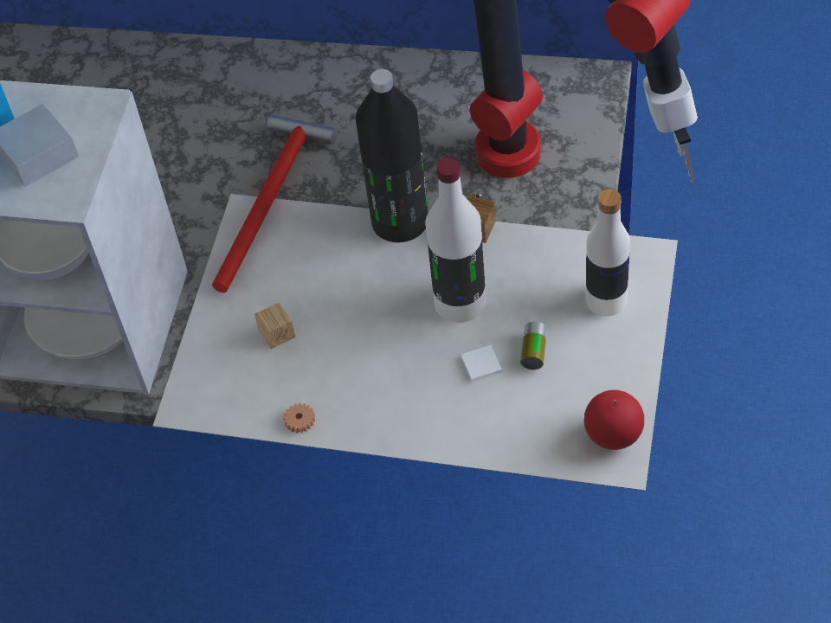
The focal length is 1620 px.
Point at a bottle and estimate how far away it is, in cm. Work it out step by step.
Location: (392, 161)
Edge pixels: (362, 158), (421, 152)
Span in the image = √((421 − 362)² + (158 − 152)²) = 59 px
Real span ≈ 8.4 cm
Distance = focal length × real span ÷ span in the image = 1620 × 8.4 ÷ 59 = 230.6 cm
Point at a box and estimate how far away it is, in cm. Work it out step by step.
Location: (35, 144)
Edge pixels: (19, 117), (50, 172)
Span in the image = √((50 − 19)² + (172 − 117)²) = 63 px
Real span ≈ 8.4 cm
Distance = focal length × real span ÷ span in the image = 1620 × 8.4 ÷ 63 = 216.0 cm
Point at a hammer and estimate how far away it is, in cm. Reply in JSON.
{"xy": [270, 189], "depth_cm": 249.6}
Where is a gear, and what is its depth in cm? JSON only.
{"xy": [296, 414], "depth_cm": 226.7}
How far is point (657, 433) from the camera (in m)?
3.228
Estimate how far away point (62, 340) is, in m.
2.372
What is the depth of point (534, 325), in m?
2.298
